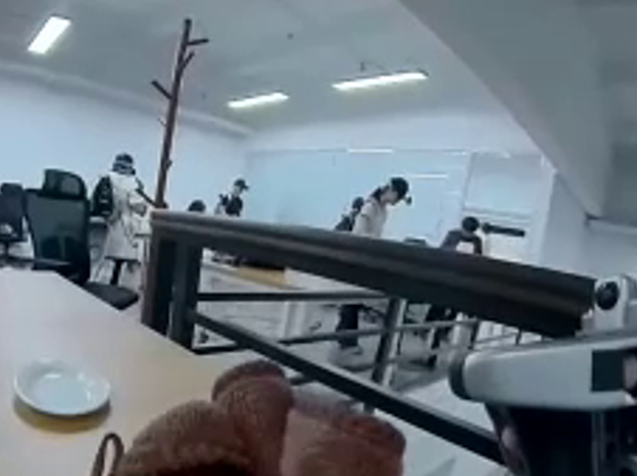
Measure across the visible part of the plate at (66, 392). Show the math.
Physical size ≈ 12.5 cm
Opposite edges: (12, 391), (111, 391)
Apparent size = 111 - 12 = 99 px
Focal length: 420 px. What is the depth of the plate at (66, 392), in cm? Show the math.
Distance = focal length · physical size / apparent size = 420 · 12.5 / 99 = 53.0 cm
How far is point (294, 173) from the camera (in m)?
5.284
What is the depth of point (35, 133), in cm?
480.5
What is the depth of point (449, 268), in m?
0.526
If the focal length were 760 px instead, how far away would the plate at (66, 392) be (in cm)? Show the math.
Distance = focal length · physical size / apparent size = 760 · 12.5 / 99 = 96.0 cm
